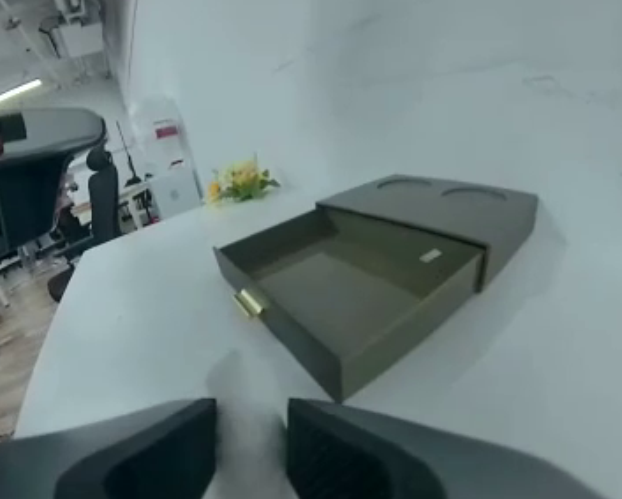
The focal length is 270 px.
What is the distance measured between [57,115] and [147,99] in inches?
59.29

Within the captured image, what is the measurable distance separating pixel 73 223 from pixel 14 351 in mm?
1216

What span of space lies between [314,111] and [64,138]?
513 mm

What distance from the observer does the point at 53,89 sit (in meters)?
2.736

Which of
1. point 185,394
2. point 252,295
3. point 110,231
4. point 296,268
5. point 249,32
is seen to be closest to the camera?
point 185,394

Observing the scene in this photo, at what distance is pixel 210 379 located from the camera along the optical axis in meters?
0.180

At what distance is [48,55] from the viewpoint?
2.004 m

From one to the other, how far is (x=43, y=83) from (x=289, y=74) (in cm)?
482.3

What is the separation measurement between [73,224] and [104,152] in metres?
0.558

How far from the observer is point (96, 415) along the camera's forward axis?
0.479 ft

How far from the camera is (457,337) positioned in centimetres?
19.2

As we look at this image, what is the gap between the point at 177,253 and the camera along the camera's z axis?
0.427 metres

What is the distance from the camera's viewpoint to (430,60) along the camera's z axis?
333 mm

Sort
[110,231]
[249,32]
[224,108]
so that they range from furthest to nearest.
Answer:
[110,231] → [224,108] → [249,32]

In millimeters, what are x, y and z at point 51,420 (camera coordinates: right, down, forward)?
(-216, 147, 134)

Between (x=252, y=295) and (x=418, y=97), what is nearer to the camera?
(x=252, y=295)

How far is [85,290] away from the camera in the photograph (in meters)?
0.348

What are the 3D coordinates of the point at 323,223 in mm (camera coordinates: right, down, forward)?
(18, -37, 378)

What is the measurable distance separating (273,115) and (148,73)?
167.0cm

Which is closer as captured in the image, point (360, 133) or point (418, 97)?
point (418, 97)

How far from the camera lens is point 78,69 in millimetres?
2706

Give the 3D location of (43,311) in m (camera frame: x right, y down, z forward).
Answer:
(-2.469, 0.549, 1.678)

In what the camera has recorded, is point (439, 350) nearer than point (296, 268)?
Yes
